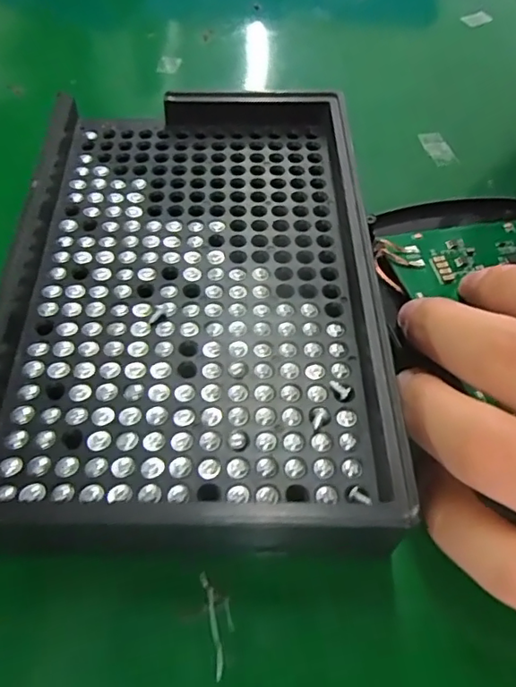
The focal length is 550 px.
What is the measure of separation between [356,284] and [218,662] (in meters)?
0.093

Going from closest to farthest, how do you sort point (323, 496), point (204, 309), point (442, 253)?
point (323, 496) → point (204, 309) → point (442, 253)

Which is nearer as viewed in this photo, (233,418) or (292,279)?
(233,418)

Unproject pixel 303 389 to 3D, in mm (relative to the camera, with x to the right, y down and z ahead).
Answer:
(10, 11, 127)

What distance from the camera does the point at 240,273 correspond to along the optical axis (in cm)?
14.6

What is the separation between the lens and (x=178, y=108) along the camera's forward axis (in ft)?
0.575

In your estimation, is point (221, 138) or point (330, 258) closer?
point (330, 258)

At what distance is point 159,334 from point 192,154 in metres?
0.069

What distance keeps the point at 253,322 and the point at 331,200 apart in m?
0.050

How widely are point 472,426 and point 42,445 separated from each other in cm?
8.7

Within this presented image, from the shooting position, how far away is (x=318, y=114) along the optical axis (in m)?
0.179

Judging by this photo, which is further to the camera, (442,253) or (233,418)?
(442,253)

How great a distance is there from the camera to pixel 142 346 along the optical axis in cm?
13.2

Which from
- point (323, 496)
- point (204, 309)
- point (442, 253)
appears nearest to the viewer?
point (323, 496)

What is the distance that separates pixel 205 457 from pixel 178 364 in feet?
0.080

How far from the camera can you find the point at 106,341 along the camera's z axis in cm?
13.2

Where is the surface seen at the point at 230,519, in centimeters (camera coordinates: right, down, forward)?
(-0.6, 3.5, 11.0)

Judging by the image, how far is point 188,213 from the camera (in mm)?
158

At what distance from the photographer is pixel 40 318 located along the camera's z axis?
0.445ft

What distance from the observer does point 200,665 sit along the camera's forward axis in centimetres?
10.8

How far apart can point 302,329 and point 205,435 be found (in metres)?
0.037

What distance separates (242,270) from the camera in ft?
0.482

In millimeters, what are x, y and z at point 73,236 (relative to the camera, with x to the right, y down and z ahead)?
(-52, -30, 153)
